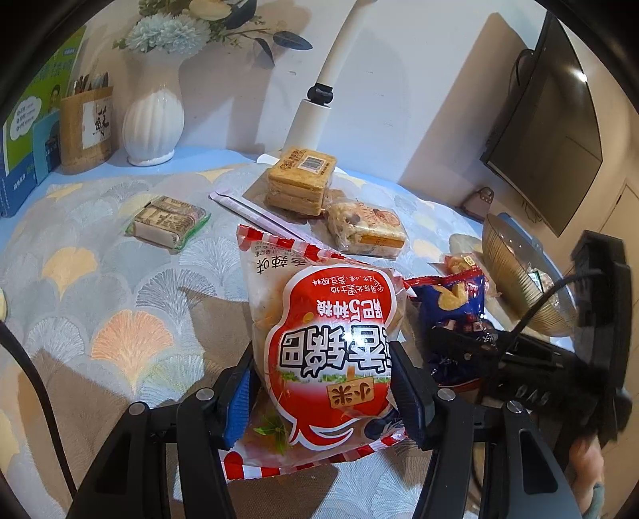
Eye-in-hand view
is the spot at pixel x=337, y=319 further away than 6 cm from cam Yes.
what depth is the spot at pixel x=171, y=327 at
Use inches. 5.0 in from the camera.
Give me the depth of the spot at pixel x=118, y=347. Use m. Roughly 0.102 m from the viewpoint.
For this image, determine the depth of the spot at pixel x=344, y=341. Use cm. It's 9.3 cm away.
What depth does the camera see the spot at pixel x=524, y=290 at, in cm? Roughly 23.9 cm from the viewpoint.
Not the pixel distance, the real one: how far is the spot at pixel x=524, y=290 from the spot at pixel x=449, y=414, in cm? About 28.9 cm.
